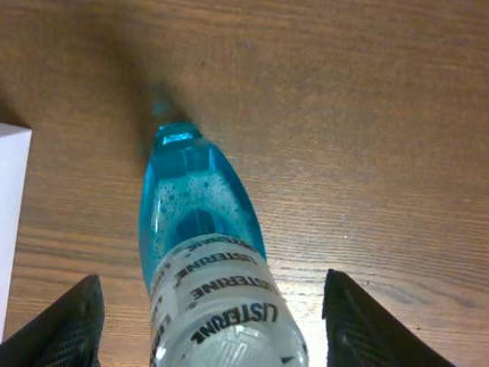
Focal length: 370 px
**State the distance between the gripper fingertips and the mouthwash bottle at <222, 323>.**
2.8 centimetres.

